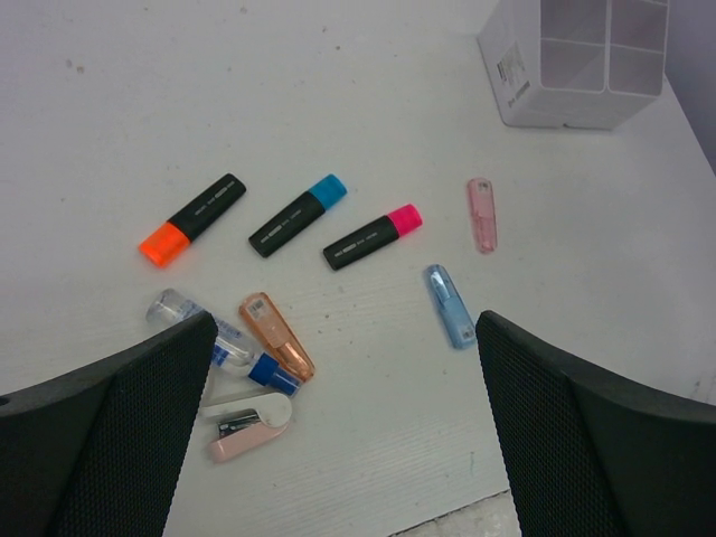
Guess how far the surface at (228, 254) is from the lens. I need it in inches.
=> 15.1 inches
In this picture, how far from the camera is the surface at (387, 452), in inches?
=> 14.6 inches
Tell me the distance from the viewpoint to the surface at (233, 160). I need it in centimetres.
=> 41.3 centimetres
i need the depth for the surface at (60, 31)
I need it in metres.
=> 0.402 metres
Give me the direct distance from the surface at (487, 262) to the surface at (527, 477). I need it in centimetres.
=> 37.0 centimetres
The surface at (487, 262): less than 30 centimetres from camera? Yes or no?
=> no
